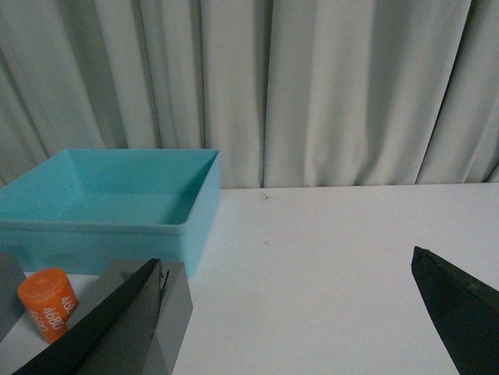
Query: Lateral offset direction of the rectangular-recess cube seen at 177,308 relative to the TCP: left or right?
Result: left
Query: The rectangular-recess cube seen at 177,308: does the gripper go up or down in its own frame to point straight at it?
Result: down
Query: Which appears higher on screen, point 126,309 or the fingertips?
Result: the fingertips
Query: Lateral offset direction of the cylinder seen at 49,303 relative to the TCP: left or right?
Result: left
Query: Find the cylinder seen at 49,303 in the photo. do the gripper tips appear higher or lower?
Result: higher
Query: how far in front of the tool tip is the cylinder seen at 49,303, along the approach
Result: 14.4 cm
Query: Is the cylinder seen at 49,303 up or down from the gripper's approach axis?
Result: down
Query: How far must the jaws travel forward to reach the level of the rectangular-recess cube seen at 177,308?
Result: 15.1 cm
